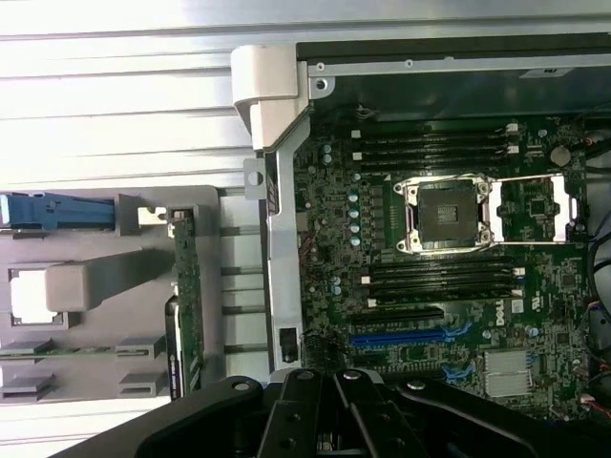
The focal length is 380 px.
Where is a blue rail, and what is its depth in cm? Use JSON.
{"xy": [41, 210], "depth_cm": 23.2}
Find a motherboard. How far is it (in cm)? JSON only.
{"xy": [442, 231], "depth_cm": 36.1}
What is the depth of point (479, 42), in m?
0.21
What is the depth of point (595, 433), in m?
0.36
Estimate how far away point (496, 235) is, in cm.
35.3
